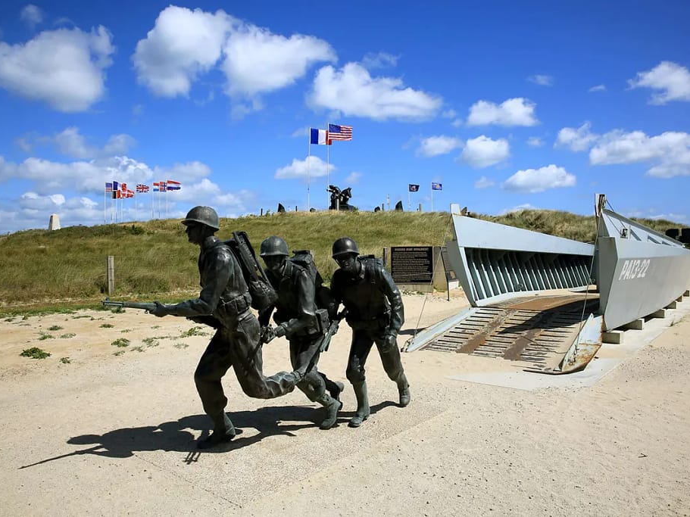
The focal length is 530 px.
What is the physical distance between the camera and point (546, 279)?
17051 mm

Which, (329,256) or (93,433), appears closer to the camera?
(93,433)

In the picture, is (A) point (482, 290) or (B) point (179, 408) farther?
(A) point (482, 290)

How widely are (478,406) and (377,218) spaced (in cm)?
3849

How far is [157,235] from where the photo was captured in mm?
37896

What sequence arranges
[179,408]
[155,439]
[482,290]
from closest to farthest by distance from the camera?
[155,439]
[179,408]
[482,290]

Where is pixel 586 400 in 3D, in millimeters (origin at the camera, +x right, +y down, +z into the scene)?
(2918, 1711, 6346)

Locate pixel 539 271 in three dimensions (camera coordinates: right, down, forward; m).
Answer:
(6.19, 0.41, 16.75)

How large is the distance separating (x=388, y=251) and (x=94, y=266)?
1394cm

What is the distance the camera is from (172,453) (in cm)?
480

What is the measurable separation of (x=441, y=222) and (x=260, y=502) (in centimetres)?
3946

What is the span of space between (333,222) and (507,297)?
29.9m

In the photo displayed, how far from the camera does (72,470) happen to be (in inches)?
175

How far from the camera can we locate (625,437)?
506 cm

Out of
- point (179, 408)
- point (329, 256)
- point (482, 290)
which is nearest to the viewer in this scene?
point (179, 408)

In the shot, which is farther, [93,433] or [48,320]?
[48,320]

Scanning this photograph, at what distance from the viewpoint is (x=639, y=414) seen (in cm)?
574

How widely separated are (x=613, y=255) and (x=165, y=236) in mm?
32858

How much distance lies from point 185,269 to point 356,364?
68.2 feet

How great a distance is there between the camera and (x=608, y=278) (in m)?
10.1

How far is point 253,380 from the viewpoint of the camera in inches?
179

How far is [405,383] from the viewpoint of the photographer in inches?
242

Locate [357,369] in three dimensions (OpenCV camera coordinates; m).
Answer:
(0.13, 1.15, 5.47)
